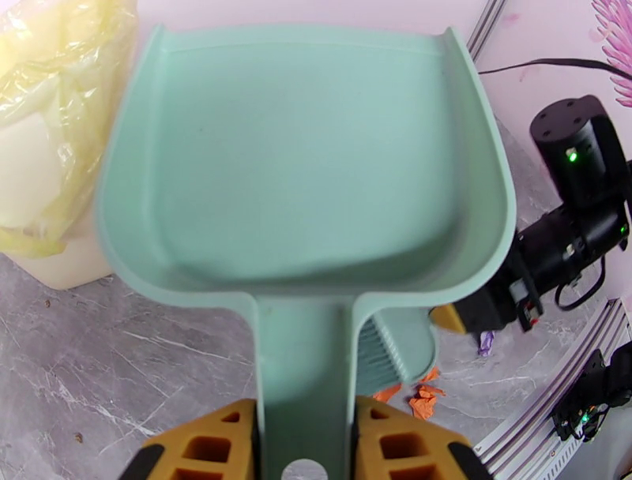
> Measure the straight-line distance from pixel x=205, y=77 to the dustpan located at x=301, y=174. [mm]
About 59 millimetres.
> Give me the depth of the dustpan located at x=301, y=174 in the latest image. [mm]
About 116 millimetres.
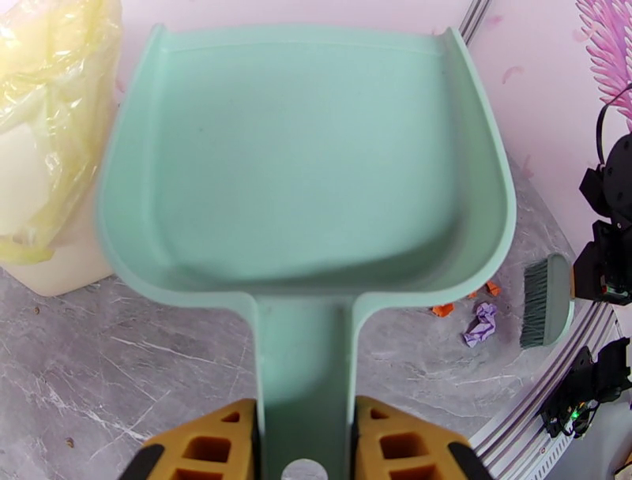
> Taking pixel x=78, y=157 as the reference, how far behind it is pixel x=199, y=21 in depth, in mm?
About 250 millimetres.
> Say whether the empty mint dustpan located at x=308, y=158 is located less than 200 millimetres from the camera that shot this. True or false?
True.
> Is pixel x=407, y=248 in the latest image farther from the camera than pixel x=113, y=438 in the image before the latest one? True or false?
False.
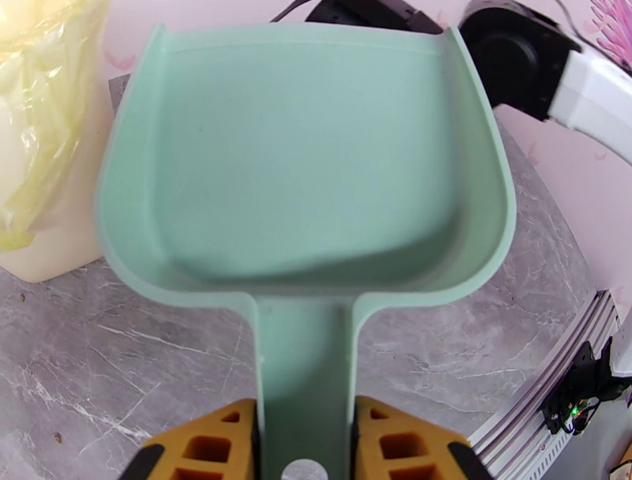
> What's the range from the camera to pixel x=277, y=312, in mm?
About 77 millimetres.
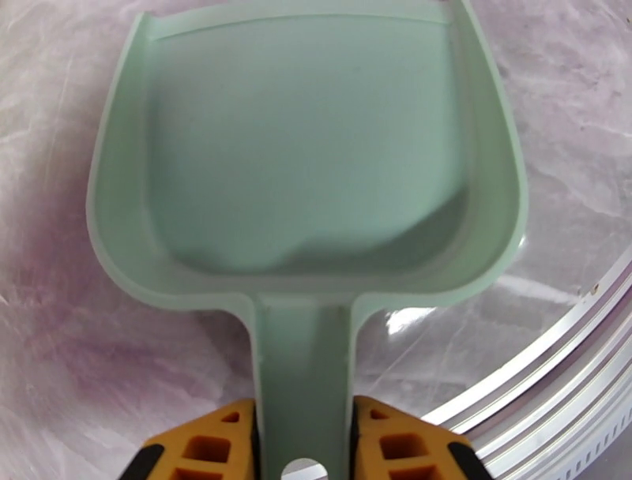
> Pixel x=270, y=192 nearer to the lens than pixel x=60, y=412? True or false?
True.
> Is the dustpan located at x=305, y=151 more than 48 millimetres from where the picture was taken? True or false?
True.
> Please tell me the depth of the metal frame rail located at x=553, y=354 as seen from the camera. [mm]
About 127 millimetres.
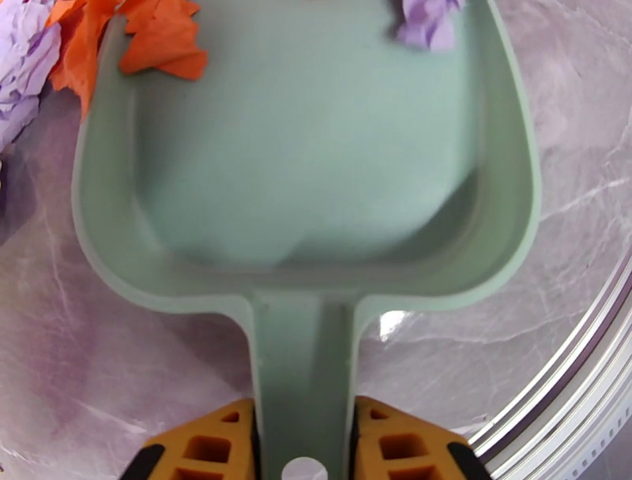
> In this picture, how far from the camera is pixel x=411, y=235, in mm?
About 104 millimetres.
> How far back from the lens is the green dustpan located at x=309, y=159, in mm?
About 102 millimetres.
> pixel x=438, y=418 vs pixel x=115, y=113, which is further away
Pixel x=438, y=418.
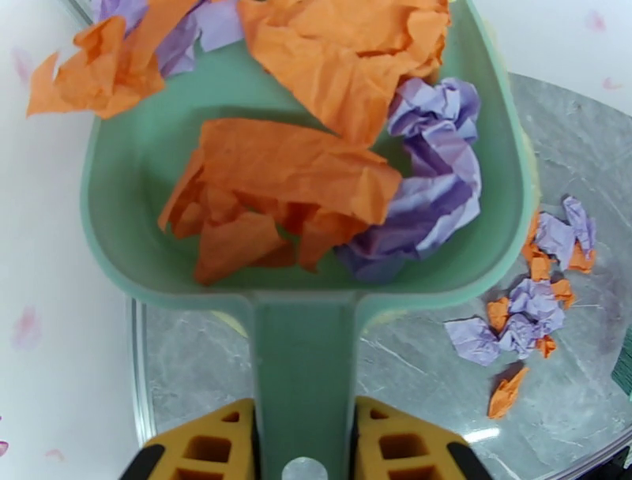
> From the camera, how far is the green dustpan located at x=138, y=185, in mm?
About 106 millimetres.
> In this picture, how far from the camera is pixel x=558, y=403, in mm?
About 353 millimetres.
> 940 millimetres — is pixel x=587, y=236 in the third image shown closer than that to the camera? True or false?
True.
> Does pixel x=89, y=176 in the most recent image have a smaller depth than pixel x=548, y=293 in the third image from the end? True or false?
True.
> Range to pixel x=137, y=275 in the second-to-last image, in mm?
About 82 millimetres.
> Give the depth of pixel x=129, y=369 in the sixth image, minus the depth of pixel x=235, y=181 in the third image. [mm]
290 millimetres.
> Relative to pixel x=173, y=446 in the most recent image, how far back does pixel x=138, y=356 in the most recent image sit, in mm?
About 344 millimetres.
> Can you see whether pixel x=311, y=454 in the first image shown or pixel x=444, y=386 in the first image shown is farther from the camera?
Pixel x=444, y=386 in the first image shown.
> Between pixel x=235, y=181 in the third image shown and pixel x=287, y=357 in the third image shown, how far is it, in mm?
About 65 millimetres.
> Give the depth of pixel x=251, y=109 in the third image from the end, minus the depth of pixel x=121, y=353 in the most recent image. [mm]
-301 millimetres.
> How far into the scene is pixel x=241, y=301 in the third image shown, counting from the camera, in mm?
About 76 millimetres.
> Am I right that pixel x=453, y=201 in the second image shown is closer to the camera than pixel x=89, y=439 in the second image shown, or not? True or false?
True.
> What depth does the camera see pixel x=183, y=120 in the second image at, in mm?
About 115 millimetres.
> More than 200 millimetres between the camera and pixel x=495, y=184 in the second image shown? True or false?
False.
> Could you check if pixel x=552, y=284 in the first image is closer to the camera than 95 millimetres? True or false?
False.
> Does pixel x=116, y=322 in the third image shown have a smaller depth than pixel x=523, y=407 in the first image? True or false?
True.
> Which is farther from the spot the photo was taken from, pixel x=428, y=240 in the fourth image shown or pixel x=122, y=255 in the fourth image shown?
Pixel x=428, y=240 in the fourth image shown.
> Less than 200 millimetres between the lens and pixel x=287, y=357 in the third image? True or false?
True.
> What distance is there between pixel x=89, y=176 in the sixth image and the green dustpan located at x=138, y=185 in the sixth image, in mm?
About 25 millimetres.
